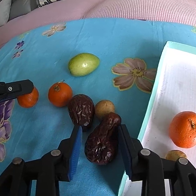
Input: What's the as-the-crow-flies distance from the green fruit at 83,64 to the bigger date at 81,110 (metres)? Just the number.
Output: 0.08
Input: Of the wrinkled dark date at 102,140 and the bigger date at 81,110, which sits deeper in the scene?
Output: bigger date
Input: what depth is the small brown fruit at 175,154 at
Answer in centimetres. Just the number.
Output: 10
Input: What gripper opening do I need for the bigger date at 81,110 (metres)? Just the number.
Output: 0.03
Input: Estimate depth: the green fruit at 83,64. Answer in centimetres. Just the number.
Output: 19
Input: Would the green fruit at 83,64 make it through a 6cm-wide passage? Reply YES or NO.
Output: YES
